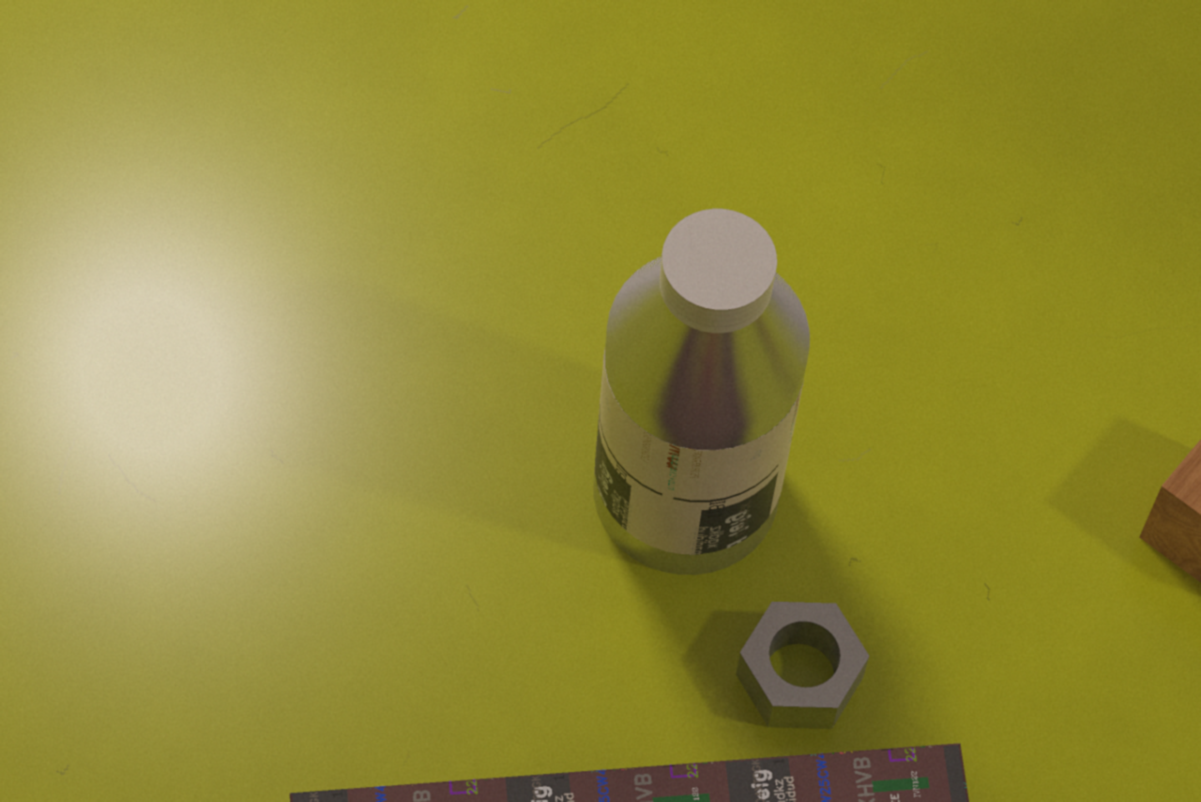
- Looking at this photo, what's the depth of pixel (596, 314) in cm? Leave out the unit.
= 103.1
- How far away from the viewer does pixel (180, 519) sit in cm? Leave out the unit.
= 99.5
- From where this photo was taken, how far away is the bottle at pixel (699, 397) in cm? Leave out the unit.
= 90.0
